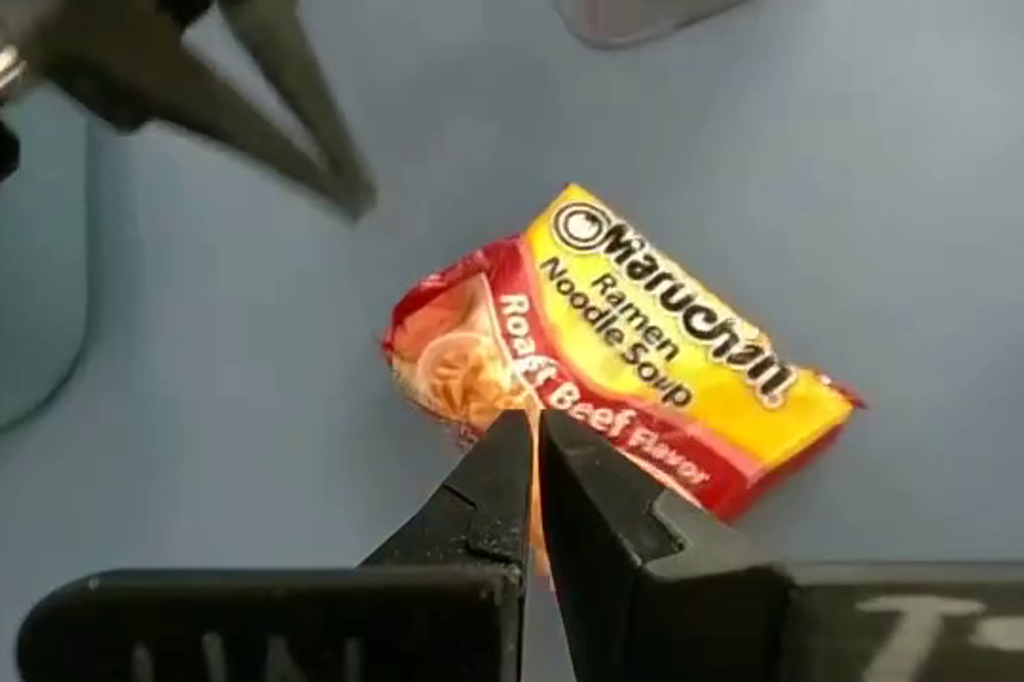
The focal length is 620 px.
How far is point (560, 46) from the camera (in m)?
0.317
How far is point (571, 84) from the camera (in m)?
0.302
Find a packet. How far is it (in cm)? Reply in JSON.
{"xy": [562, 323], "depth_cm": 20.2}
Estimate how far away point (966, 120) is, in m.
0.242
